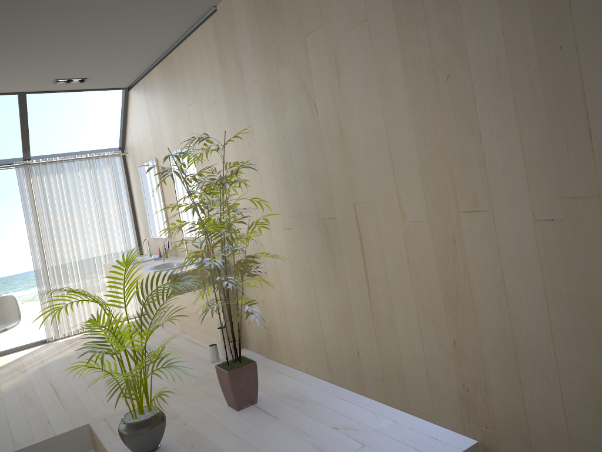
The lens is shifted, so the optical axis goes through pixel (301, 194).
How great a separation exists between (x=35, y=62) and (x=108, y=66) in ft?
2.22

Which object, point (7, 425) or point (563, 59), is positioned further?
point (7, 425)

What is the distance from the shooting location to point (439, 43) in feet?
7.45

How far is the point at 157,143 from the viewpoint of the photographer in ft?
18.2

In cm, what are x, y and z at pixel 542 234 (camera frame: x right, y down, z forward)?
(93, 15, 201)

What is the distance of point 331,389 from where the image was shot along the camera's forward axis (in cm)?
331

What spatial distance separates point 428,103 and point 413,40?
297 millimetres

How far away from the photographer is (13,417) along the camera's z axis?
149 inches

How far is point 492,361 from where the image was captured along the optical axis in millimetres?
2302

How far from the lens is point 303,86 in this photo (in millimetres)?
3169

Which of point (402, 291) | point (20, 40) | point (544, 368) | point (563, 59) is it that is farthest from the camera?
point (20, 40)

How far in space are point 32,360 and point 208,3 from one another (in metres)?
4.02

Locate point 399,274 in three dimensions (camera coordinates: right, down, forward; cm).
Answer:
(51, 42, 271)

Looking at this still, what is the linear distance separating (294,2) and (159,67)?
2465mm

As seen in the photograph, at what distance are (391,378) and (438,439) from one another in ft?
1.47

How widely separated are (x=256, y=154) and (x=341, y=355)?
59.8 inches

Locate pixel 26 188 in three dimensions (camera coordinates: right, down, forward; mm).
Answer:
(-3130, -70, 5940)

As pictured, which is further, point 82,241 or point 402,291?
point 82,241

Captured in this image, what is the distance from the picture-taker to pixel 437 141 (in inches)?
93.1

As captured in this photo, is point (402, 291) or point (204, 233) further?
point (204, 233)

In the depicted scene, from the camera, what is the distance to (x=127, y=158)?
21.5 ft

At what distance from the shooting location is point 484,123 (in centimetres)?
215

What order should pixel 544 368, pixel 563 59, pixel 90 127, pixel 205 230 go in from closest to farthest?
pixel 563 59 < pixel 544 368 < pixel 205 230 < pixel 90 127
